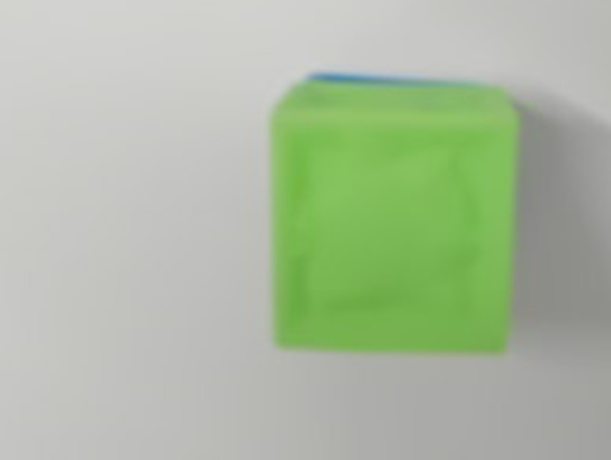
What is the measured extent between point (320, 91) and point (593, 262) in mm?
107

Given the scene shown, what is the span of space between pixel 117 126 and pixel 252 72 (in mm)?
44

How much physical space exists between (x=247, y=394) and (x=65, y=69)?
11.3 centimetres

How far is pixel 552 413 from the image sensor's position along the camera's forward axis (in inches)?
14.76

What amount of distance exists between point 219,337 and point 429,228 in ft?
0.430

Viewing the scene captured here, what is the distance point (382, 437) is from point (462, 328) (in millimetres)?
122

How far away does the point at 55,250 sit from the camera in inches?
14.85

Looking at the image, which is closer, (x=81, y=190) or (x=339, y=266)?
(x=339, y=266)

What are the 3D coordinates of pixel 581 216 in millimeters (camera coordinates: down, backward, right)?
(-4, -360, 84)

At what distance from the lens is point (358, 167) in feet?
0.861

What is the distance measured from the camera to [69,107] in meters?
0.367

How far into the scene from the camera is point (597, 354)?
14.55 inches

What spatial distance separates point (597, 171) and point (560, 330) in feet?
0.168

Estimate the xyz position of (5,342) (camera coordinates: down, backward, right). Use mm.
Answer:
(36, -385, -93)

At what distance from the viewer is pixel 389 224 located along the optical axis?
0.265 meters

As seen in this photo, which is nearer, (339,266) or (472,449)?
(339,266)

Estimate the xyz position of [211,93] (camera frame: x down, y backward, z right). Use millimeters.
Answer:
(-40, -362, -27)

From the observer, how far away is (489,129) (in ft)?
0.854

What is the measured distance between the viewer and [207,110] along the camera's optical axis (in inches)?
14.32

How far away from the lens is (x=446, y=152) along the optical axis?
0.858 ft
